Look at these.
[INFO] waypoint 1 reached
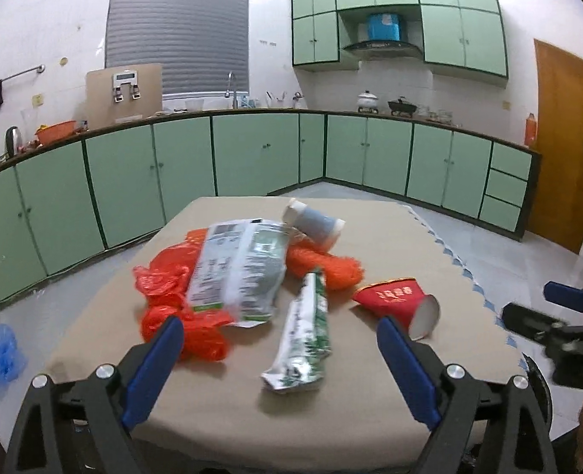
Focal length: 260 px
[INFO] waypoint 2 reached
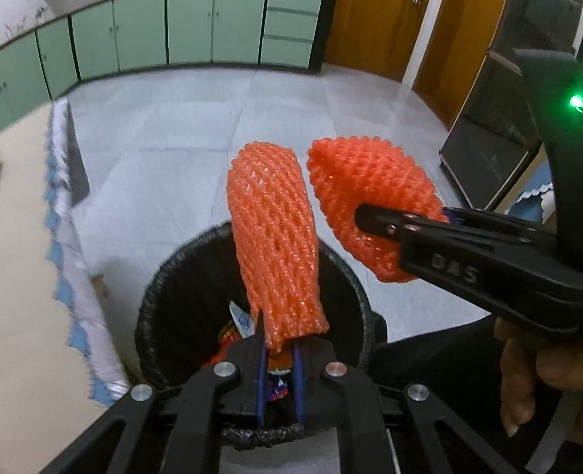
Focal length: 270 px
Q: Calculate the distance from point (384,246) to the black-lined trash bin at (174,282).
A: 32.5 cm
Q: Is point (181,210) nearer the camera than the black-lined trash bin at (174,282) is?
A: No
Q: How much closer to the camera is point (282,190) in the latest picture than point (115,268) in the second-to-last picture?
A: 110.9 cm
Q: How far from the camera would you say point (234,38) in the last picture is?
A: 155.6 cm
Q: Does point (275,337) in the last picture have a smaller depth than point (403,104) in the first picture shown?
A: Yes
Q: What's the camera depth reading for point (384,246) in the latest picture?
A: 15.3 cm
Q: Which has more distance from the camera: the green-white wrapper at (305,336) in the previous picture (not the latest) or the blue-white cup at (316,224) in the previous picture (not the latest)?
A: The blue-white cup
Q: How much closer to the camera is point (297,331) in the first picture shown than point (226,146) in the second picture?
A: 85.9 cm
